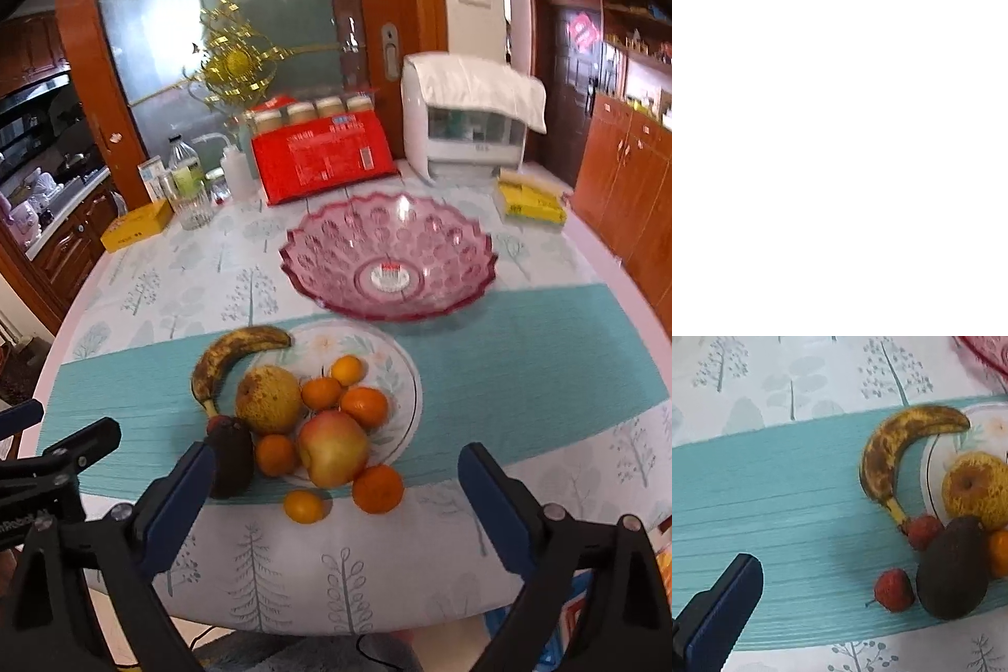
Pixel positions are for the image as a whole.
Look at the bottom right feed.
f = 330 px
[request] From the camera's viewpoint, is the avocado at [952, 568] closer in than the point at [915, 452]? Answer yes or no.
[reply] yes
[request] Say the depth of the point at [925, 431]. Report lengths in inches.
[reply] 12.1
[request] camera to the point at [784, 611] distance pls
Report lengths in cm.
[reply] 27.4
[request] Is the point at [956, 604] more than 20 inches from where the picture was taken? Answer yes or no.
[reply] no
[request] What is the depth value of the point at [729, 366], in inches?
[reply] 16.0
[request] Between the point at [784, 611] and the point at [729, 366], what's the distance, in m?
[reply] 0.326
